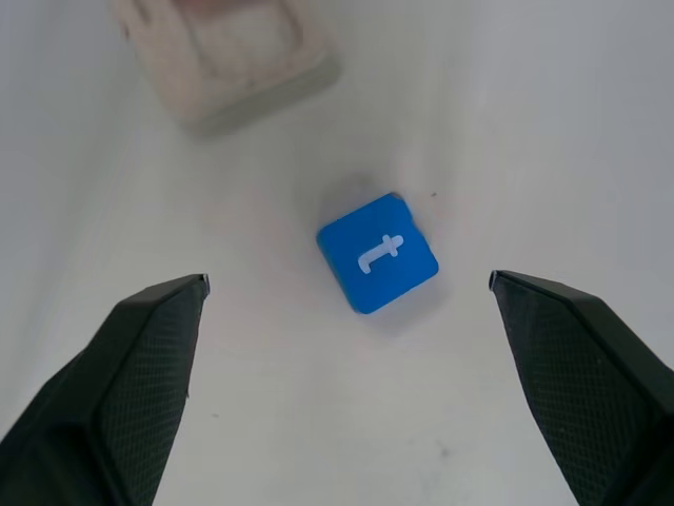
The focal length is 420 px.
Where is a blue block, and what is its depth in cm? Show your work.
Position in the image: (375, 250)
Opposite edges: (355, 211), (400, 295)
Span in the image = √((400 − 355)² + (295 − 211)²) = 95 px
Real span ≈ 3.4 cm
Depth = focal length × real span / span in the image = 420 × 3.4 / 95 = 15.0 cm
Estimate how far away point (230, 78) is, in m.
0.15
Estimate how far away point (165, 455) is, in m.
0.08
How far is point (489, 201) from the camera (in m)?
0.16
